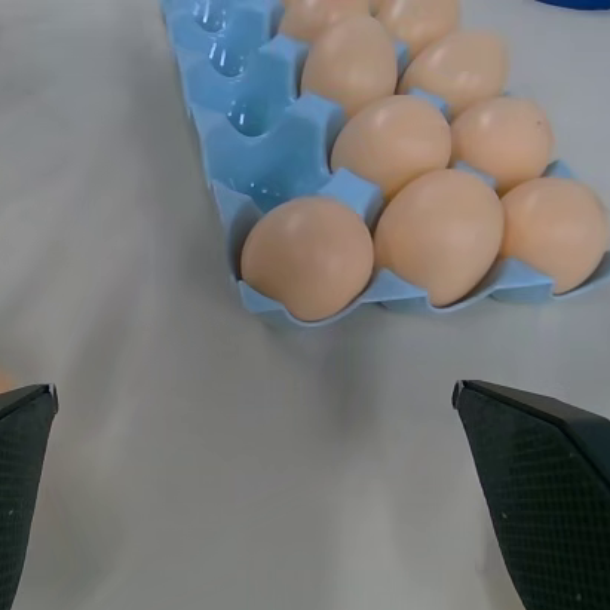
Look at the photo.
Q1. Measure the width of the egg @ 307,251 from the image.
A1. 4cm or so.

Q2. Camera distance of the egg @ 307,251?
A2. Approximately 19cm.

